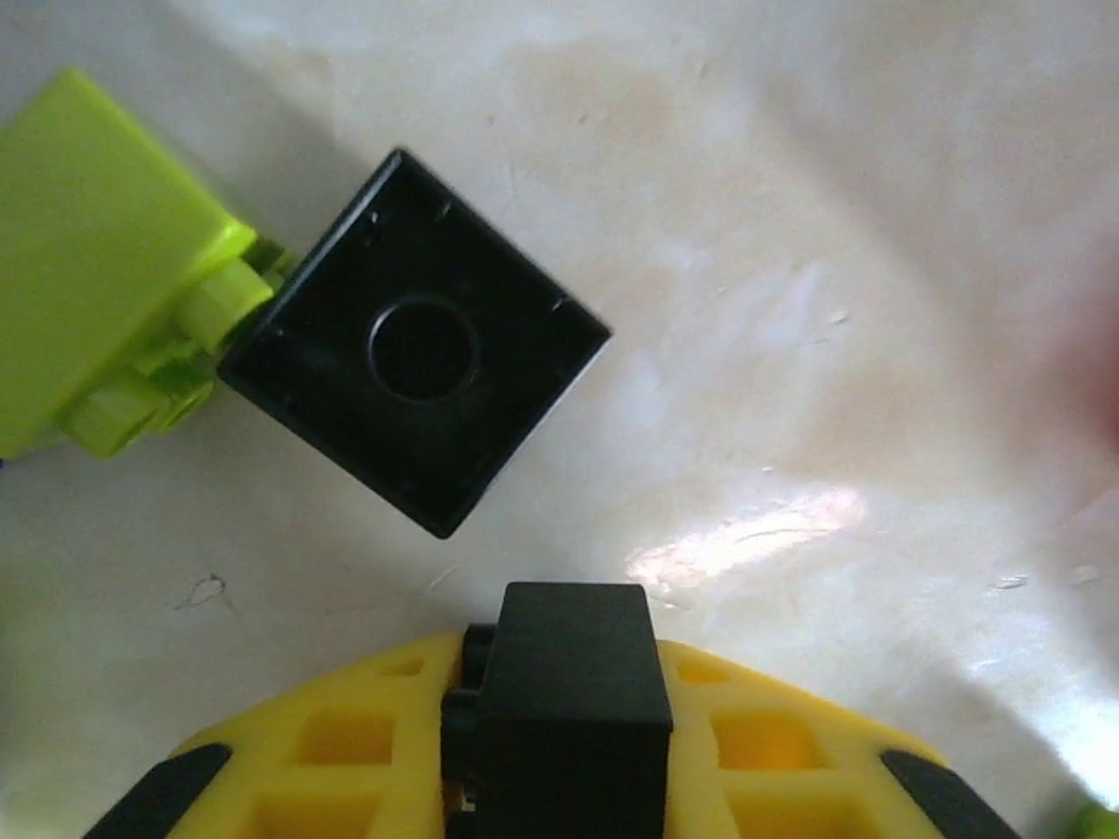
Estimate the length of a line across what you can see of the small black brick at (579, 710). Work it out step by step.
Physical span: about 1.9 cm
Endpoints: (476, 710), (670, 710)
Apparent span = 670 - 476 = 194 px
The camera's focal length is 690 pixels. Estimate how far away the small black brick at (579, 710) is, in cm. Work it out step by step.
Distance from the camera = focal length * physical span / apparent span = 690 * 1.9 / 194 = 6.8 cm
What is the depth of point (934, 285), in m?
0.11
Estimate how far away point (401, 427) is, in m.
0.08
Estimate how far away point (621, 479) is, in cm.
10.8
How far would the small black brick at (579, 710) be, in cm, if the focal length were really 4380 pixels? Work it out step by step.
Distance from the camera = focal length * physical span / apparent span = 4380 * 1.9 / 194 = 42.9 cm
